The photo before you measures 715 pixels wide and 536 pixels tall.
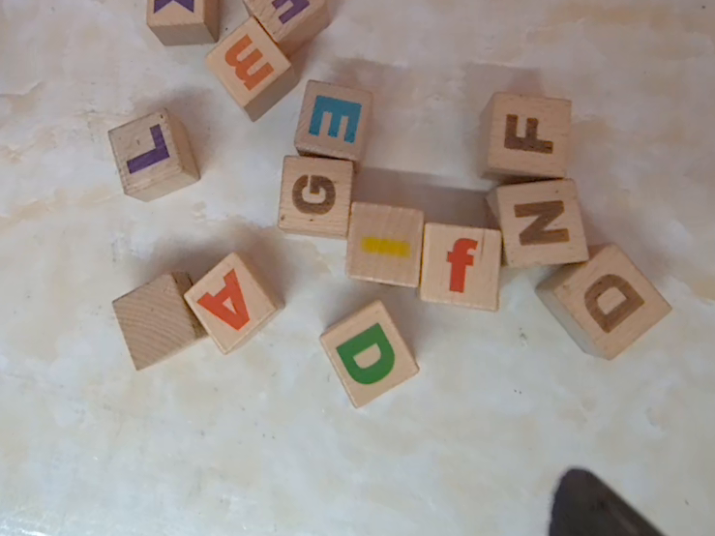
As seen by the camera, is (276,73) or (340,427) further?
(340,427)

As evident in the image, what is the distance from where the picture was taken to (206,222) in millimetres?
305

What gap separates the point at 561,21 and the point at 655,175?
0.243 ft

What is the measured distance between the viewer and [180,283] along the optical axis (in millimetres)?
283

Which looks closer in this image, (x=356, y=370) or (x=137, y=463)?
(x=356, y=370)

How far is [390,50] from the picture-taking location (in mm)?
307

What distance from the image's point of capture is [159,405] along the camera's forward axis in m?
0.30

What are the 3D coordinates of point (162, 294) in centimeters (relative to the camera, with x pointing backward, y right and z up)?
(-27.3, -8.4, -1.0)

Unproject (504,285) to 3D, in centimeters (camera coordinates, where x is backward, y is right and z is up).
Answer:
(-30.3, 6.0, -0.4)

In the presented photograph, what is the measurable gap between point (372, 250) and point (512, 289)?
0.222ft

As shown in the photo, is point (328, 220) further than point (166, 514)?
No

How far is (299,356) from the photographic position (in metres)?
0.30

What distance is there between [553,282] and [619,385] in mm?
51

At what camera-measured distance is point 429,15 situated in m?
0.31

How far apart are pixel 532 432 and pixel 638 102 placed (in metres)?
0.14

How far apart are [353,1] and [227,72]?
7.6cm

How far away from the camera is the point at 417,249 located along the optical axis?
27.4 centimetres

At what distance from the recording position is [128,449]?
0.30 m

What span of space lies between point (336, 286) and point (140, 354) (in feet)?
0.30

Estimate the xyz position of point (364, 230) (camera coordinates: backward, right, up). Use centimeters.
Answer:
(-27.4, 0.1, 1.6)

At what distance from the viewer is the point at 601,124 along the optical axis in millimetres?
306
